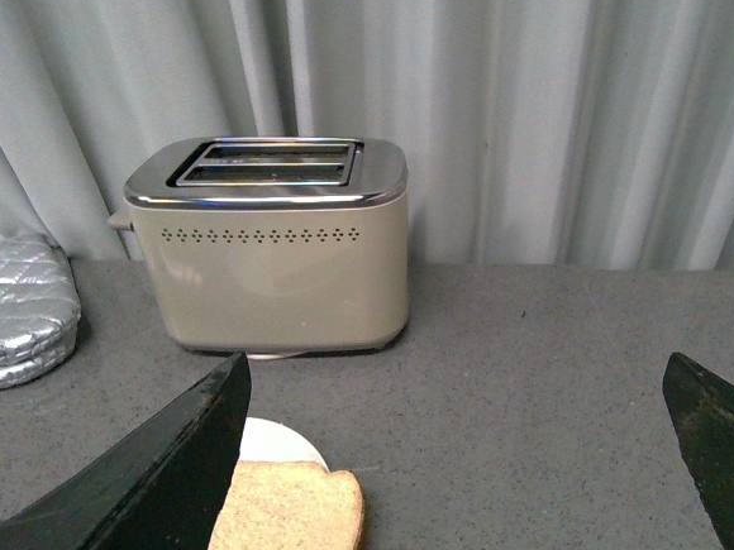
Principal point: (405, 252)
Q1. Relative to the camera, where is the bread? Axes are x right, y down, z forward; units are mm.
A1. (-79, 176, 348)

Q2. Roughly where is the toaster relative to the camera, in mm? Use x right, y down, z forward for the axes and give x, y, z.
A2. (-113, -11, 431)

